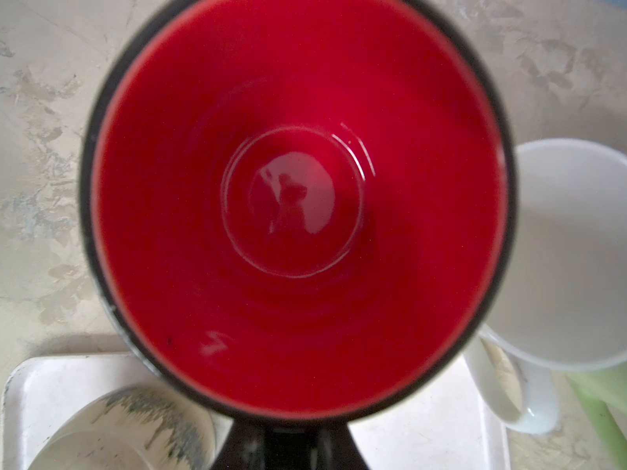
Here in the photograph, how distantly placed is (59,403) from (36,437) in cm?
3.4

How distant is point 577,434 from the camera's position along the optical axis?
0.671 ft

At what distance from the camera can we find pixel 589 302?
5.03 inches

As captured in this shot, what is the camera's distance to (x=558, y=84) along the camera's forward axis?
220mm

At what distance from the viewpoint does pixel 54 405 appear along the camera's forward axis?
204 mm

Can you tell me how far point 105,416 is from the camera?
145 mm

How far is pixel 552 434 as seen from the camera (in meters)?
0.205

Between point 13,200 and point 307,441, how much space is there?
328 millimetres

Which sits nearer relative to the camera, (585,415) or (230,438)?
(230,438)

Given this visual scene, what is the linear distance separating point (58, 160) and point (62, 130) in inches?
1.06

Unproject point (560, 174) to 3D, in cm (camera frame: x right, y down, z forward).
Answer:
(10.6, -2.5, 12.6)

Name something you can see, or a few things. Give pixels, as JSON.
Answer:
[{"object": "white mug", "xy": [583, 252]}]

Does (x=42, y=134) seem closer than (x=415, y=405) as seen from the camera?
No

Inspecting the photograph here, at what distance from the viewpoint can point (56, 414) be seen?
0.667ft

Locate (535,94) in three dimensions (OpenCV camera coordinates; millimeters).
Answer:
(168, -101, 219)

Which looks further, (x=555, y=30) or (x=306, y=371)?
(x=555, y=30)

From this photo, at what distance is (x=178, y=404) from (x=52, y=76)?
29.9 cm

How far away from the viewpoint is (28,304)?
0.696 feet
